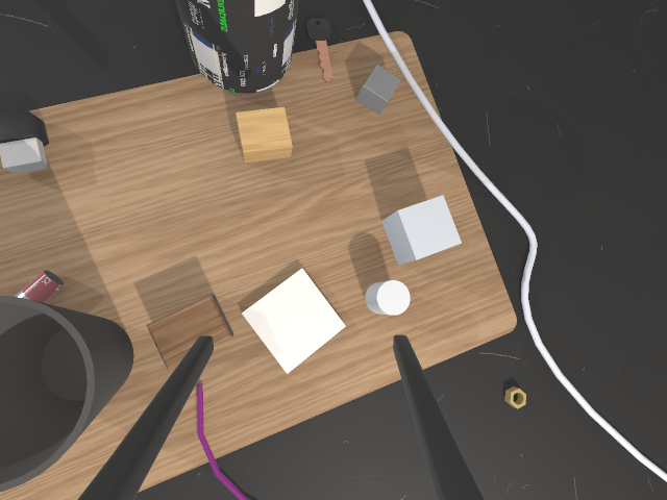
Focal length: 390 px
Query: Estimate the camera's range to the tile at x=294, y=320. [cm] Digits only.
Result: 26.9
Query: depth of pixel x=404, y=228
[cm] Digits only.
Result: 26.1
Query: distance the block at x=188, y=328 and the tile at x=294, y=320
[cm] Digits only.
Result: 6.9
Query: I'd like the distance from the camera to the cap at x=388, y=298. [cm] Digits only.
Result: 25.8
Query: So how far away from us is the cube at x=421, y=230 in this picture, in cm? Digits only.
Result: 26.3
